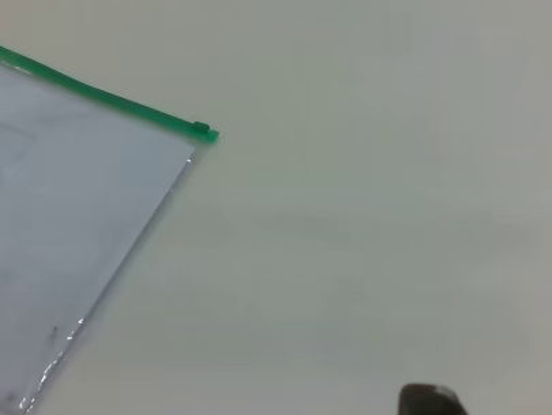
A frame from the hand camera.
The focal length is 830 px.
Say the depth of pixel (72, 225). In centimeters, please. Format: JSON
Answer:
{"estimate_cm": 54.0}
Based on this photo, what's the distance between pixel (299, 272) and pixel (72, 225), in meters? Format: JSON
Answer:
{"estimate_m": 0.152}
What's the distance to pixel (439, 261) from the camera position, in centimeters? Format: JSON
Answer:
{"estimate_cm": 53.4}
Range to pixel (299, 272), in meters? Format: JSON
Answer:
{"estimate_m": 0.529}
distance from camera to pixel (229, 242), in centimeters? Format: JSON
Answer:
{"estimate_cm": 53.9}
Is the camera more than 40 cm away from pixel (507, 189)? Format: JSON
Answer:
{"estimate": true}
